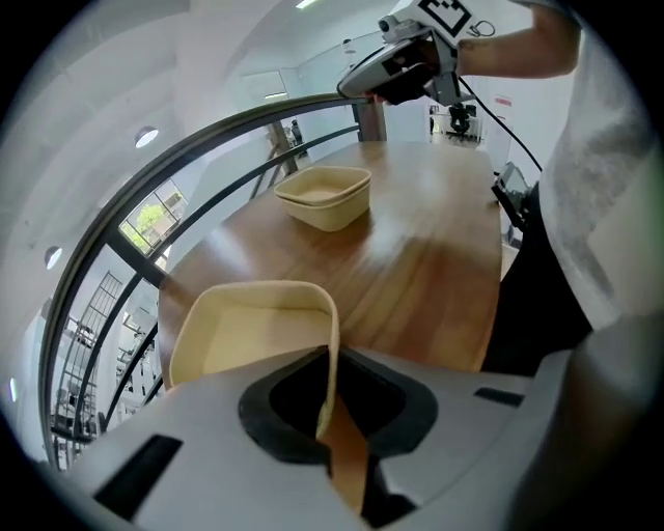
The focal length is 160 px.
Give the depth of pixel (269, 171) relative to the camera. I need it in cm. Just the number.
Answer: 184.1
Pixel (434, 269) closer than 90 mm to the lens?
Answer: no
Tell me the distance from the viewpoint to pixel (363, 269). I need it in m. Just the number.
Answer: 0.169
